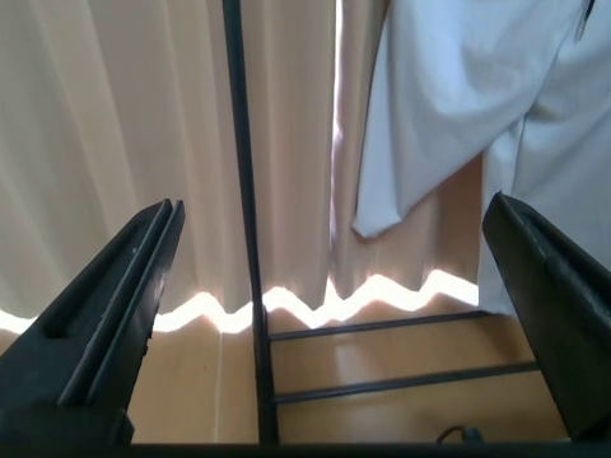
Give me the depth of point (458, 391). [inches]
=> 36.4 in.
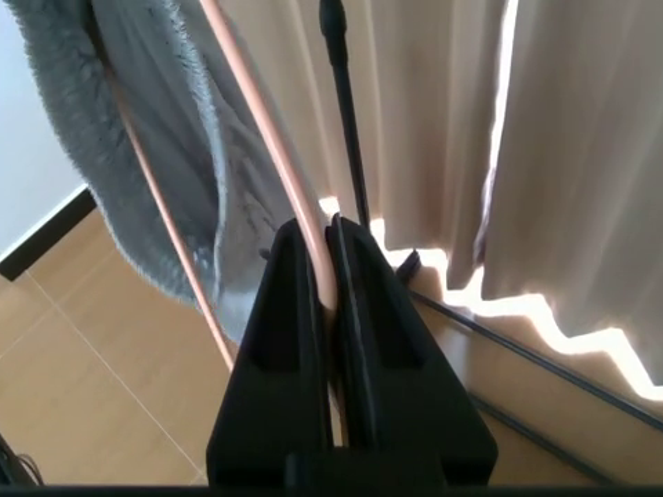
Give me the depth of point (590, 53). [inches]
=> 24.8 in.
